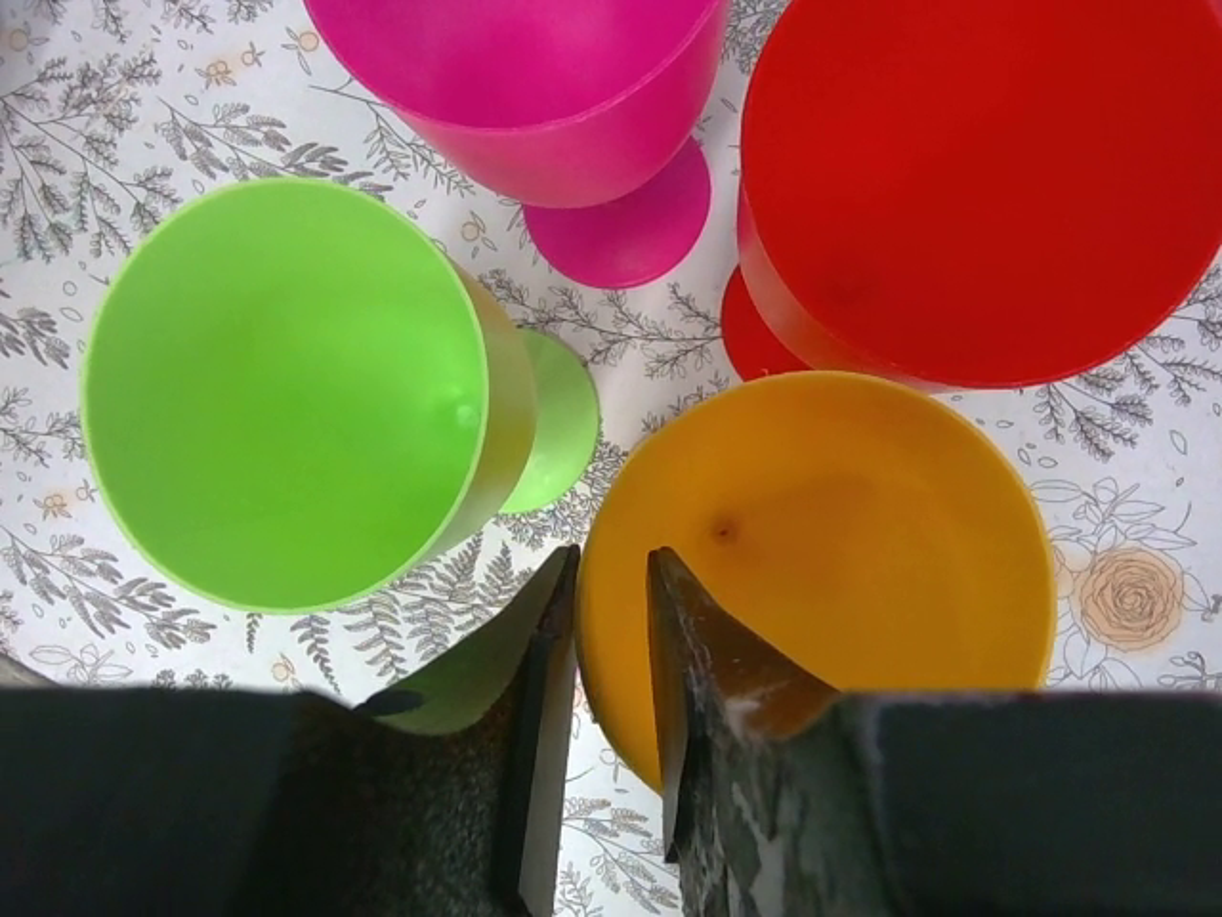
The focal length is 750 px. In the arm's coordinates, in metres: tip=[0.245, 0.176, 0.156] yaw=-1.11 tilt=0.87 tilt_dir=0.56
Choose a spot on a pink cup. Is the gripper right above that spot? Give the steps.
Pink cup: pixel (592, 163)
Spot straight below the gripper: (614, 560)
Error right in the picture ≈ -0.005 m
Error up in the picture ≈ 0.083 m
Picture right, in the arm's axes = (cos(yaw), sin(yaw)) = (cos(-1.11), sin(-1.11)) = (0.445, -0.896)
Picture up, in the arm's axes = (-sin(yaw), cos(yaw)) = (0.896, 0.445)
Move = error right * picture right + error up * picture up = -0.005 * (0.445, -0.896) + 0.083 * (0.896, 0.445) = (0.072, 0.041) m
Goal = tip + move = (0.245, 0.176) + (0.072, 0.041) = (0.317, 0.217) m
Length of the move = sqrt(0.072^2 + 0.041^2) = 0.083 m
Lined up (within 0.02 m)? 0.083 >= 0.02, so no
